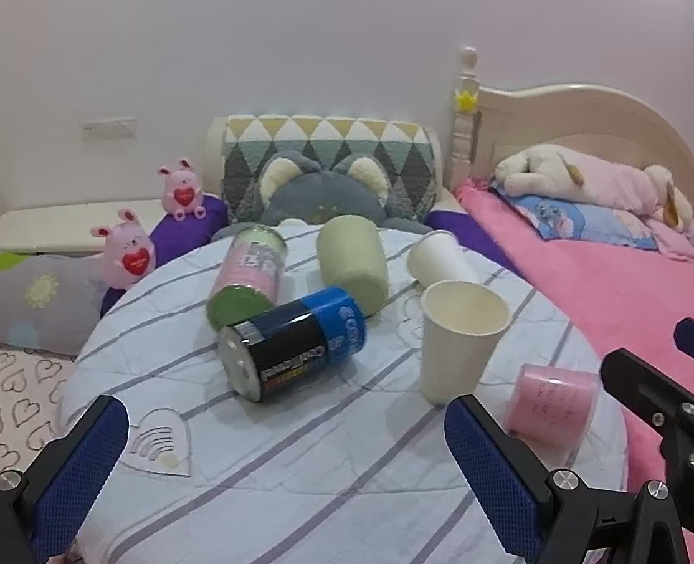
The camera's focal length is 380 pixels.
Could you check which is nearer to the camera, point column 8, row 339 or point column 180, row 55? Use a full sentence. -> In the comparison between point column 8, row 339 and point column 180, row 55, the closer to the camera is point column 8, row 339.
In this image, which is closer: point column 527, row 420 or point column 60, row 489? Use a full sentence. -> Of point column 527, row 420 and point column 60, row 489, nearest the camera position is point column 60, row 489.
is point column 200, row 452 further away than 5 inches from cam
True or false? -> true
